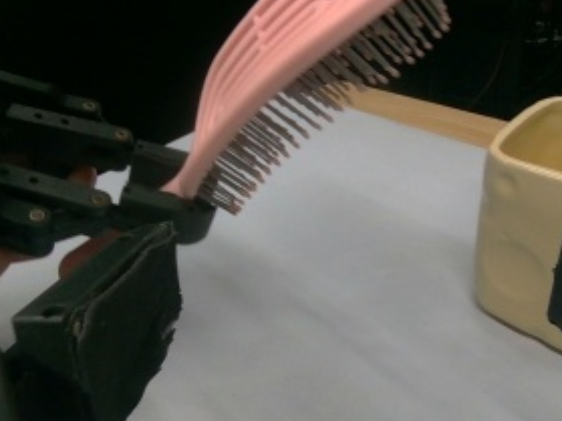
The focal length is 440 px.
Operator: What's the distance to the spot at (450, 393) from the camera position? Round it.
Robot: Roughly 22 cm.
Operator: What's the distance to the spot at (434, 73) from the camera position? Round it.
Robot: Roughly 147 cm.
Operator: What's the distance to the spot at (518, 5) from the camera position? Round it.
Robot: Roughly 123 cm.
Operator: What's the distance to the spot at (232, 311) from the camera position? Round it.
Robot: Roughly 30 cm.
Operator: What's the distance to the spot at (415, 101) from the camera position? Round it.
Robot: Roughly 56 cm.
Operator: What's the distance to the spot at (506, 87) from the camera position? Round it.
Robot: Roughly 144 cm.
Operator: how far is the spot at (506, 87) from the spot at (450, 393) in real life
Round it.
Robot: My estimate is 149 cm.
